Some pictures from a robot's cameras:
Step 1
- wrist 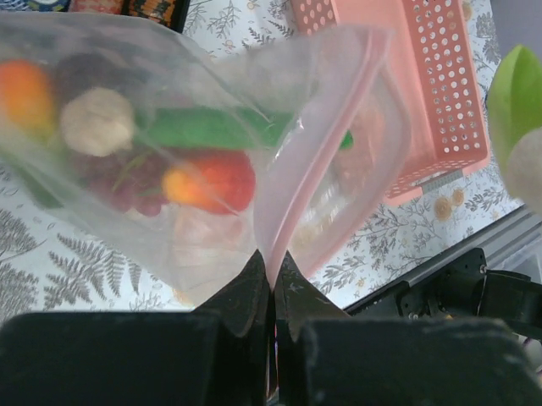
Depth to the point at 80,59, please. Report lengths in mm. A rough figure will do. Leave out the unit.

332

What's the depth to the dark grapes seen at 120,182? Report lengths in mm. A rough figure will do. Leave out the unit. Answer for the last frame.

335

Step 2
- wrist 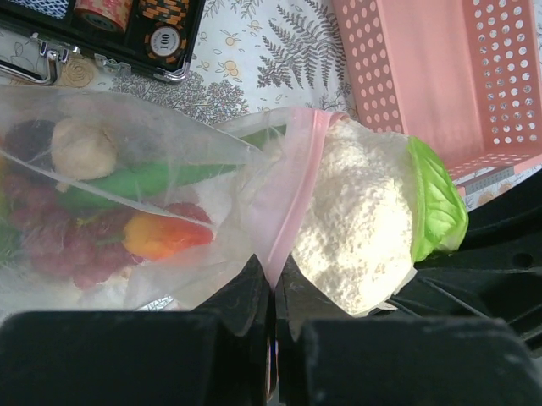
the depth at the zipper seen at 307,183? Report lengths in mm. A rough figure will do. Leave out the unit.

145

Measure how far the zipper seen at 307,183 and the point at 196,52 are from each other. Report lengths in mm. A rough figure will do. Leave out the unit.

271

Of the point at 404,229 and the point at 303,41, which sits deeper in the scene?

point at 303,41

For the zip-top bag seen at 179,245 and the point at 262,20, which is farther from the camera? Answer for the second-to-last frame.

point at 262,20

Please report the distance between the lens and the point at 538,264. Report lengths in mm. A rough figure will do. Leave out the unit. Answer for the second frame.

155

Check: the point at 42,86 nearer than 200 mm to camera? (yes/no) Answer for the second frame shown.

no

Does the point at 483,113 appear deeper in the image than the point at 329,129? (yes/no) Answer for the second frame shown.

yes

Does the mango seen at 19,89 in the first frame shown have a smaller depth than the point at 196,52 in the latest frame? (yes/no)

yes

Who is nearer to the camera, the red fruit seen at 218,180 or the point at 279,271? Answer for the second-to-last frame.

point at 279,271

